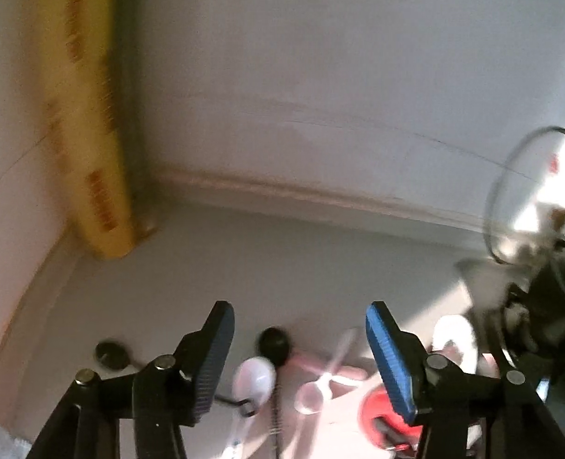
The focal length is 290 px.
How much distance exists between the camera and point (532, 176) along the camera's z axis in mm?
391

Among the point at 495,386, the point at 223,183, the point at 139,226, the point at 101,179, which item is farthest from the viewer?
the point at 223,183

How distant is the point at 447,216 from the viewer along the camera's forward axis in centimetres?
48.4

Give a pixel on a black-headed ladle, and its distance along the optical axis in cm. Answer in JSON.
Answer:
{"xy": [275, 349], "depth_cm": 29.3}

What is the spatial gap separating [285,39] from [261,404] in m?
0.434

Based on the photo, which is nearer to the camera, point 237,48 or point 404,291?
point 237,48

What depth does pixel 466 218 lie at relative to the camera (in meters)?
0.482

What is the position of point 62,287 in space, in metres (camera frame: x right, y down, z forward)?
(-0.316, 0.081, 0.312)

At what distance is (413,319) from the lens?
368mm

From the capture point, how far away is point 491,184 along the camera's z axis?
0.424 metres

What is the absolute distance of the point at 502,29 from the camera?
0.787ft

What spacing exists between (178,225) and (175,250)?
5.4 centimetres

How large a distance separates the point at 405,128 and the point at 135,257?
44.4 centimetres

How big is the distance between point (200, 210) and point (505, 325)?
56.0cm

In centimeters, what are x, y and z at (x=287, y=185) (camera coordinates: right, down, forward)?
(0.9, -7.2, 46.7)

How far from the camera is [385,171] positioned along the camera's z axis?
0.439 meters

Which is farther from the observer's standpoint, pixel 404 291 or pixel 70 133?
pixel 404 291

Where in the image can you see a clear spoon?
(323, 384)

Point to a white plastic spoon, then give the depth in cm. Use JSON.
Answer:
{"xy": [253, 379], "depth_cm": 27.0}

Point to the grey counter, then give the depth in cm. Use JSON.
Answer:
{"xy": [346, 249], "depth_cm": 45.3}

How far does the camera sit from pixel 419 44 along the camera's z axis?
0.292m
